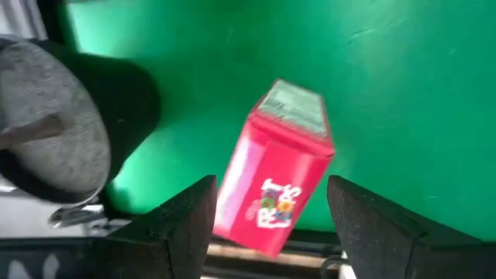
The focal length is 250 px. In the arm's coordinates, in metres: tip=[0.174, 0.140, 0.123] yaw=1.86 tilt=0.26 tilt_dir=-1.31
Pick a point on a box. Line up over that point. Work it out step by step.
Box: pixel (266, 203)
Spot straight below the gripper: (274, 182)
Offset right in the image ≈ -0.003 m
Offset up in the image ≈ -0.012 m
Image right, in the arm's axes = (cos(yaw), sin(yaw)) = (cos(1.86), sin(1.86)) = (-0.285, 0.958)
Image up, in the arm's axes = (-sin(yaw), cos(yaw)) = (-0.958, -0.285)
Move = offset right * image right + offset up * image up = -0.003 * (-0.285, 0.958) + (-0.012) * (-0.958, -0.285) = (0.012, 0.001) m
Goal = tip + move = (0.174, 0.140) + (0.012, 0.001) = (0.186, 0.141) m
Distance to move = sqrt(0.012^2 + 0.001^2) = 0.012 m
Lined up already (within 0.02 m)? 0.012 < 0.02, so yes
